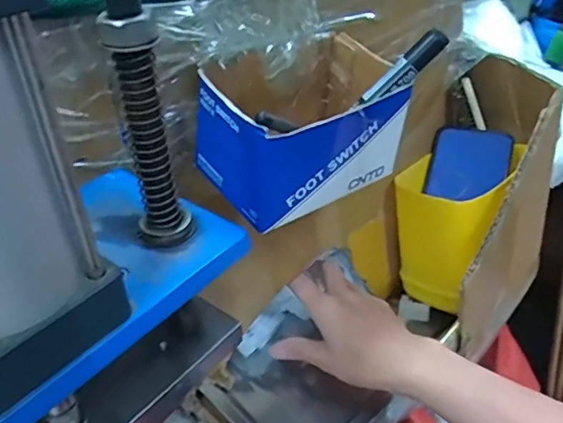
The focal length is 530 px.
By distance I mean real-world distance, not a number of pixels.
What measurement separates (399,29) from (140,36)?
30.1 centimetres

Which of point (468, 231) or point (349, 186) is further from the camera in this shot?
point (468, 231)

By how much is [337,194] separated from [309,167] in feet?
0.14

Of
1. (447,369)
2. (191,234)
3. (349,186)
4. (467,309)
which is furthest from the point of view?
(467,309)

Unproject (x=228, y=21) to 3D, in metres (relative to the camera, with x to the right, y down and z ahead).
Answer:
(-0.034, -0.121, 0.338)

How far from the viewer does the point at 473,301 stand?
0.45 meters

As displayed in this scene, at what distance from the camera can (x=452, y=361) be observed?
40.1cm

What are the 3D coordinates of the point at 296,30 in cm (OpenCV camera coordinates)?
(1.0, -12.6, 37.0)

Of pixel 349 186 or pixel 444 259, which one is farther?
pixel 444 259

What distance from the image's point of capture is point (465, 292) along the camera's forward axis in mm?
449

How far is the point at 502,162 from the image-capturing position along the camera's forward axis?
52.7 centimetres

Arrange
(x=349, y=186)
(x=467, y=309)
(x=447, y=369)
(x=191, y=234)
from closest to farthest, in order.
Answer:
(x=191, y=234)
(x=349, y=186)
(x=447, y=369)
(x=467, y=309)

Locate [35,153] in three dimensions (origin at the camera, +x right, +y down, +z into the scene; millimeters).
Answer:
(-90, -21, 194)

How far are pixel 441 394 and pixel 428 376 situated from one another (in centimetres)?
1.6

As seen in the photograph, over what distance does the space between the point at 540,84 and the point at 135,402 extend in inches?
17.75

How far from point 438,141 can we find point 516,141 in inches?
3.14

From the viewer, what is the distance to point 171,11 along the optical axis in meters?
0.31

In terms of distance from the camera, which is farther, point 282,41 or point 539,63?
point 539,63

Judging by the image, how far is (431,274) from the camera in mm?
512

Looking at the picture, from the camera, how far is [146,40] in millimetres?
234

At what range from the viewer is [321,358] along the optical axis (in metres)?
0.44

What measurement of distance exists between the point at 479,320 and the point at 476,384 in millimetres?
95

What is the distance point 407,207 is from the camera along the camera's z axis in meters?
0.50
